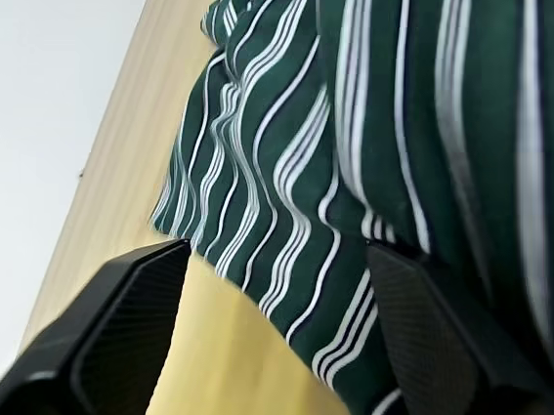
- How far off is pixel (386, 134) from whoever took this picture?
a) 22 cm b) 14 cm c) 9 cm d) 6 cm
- c
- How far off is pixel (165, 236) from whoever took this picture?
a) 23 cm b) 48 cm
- a
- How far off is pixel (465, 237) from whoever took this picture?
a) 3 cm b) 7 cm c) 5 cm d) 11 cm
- b
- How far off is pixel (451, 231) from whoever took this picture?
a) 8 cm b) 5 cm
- a
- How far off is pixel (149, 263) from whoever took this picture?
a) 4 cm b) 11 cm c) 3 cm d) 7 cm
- d
